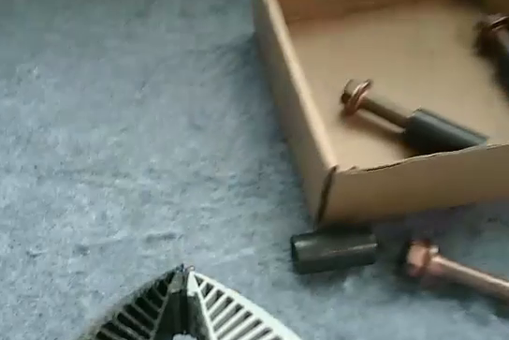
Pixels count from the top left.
- Report the depth value at the box located at (416, 185). Reply in plain English.
- Estimated at 18.0 centimetres.
- How much distance separates the camera from the sleeve located at (334, 250)? Reply in plain English.
- The camera is 18.4 centimetres from the sleeve located at (334, 250).
- Let me know the length of the sleeve located at (334, 250). Reply in plain English.
- close to 3.7 centimetres
- Ignore everything else; how wide is the sleeve located at (334, 250)? Reply in plain English.
- The sleeve located at (334, 250): about 1.7 centimetres.
